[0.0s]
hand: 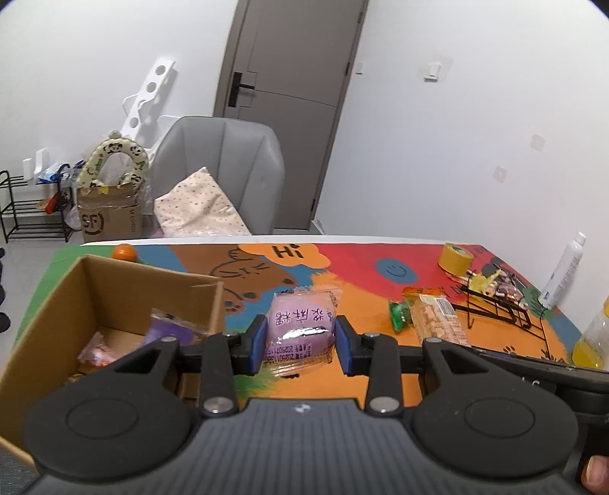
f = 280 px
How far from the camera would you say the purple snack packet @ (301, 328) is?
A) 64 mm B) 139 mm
B
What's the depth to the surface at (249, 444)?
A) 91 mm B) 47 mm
B
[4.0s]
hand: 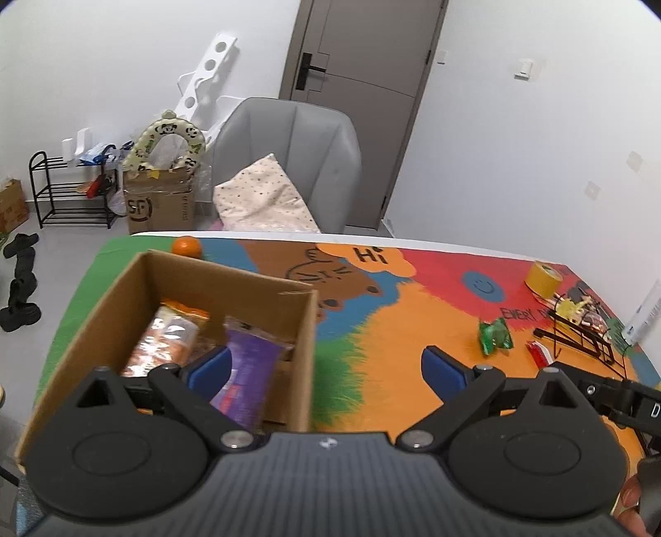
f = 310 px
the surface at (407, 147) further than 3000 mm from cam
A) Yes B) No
B
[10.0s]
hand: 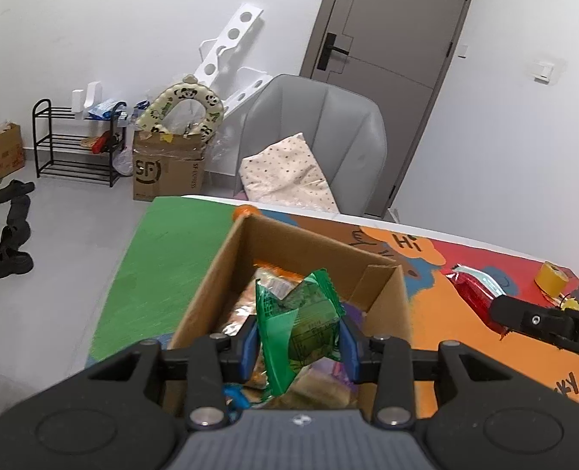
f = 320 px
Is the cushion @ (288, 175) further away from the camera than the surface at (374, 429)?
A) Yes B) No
A
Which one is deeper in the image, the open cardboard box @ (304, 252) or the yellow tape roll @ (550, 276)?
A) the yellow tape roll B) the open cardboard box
A
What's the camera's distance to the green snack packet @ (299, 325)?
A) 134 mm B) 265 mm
A
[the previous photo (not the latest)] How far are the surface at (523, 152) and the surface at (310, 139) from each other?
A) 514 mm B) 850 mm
B
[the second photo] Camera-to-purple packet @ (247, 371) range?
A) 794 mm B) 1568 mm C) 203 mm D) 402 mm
C
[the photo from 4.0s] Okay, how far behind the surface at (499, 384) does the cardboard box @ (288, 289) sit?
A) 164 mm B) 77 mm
A
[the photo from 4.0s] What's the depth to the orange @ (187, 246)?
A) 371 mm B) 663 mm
A
